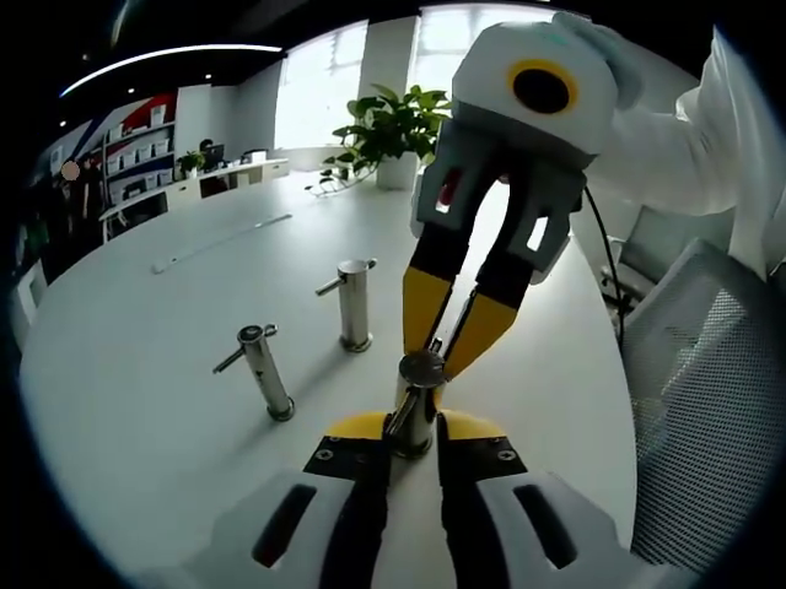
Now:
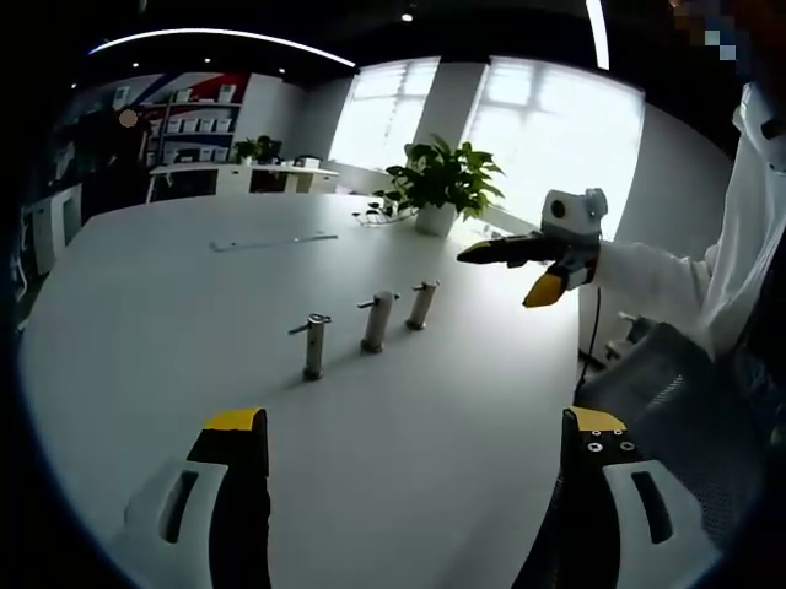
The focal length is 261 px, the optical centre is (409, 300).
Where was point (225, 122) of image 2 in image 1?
[163, 143]
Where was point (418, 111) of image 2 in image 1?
[355, 76]
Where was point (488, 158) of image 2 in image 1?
[441, 96]
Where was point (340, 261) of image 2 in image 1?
[301, 240]
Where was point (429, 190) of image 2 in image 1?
[383, 142]
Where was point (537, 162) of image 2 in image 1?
hidden
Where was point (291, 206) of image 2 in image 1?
[237, 199]
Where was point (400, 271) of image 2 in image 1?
[371, 234]
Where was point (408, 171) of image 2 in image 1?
[356, 128]
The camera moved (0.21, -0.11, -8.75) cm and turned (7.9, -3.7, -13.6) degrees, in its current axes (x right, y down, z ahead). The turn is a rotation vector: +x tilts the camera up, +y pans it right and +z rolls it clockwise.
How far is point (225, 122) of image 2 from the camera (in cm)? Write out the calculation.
Match in image 1: (163, 143)
Lens distortion: too large to triangulate
Depth ~ 298.8 cm
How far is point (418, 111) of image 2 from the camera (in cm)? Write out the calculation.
Match in image 1: (355, 76)
Lens distortion: too large to triangulate
Depth ~ 265.8 cm
